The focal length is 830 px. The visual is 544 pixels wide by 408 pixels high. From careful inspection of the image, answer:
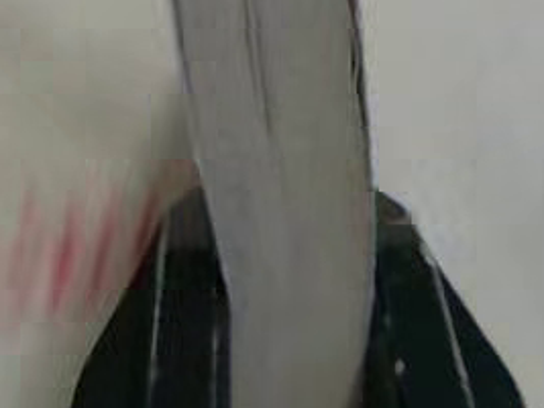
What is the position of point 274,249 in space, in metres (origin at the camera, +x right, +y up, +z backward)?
(0.000, -0.004, -0.072)

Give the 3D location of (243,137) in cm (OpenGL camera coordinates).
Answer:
(-0.3, 0.6, -7.0)

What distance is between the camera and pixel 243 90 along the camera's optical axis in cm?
7.0

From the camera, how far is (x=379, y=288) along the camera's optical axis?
7.5 cm

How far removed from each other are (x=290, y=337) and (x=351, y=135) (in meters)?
0.02

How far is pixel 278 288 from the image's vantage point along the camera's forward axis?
2.85 inches

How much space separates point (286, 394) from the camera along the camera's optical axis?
7.4cm

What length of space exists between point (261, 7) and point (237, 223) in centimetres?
1.9

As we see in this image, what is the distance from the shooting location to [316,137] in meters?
0.07

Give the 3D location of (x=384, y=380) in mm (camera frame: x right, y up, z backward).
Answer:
(9, -14, -70)

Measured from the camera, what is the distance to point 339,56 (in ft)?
0.23

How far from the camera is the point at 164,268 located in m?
0.07

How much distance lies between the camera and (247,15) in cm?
7.0

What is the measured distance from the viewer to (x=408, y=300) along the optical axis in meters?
0.07
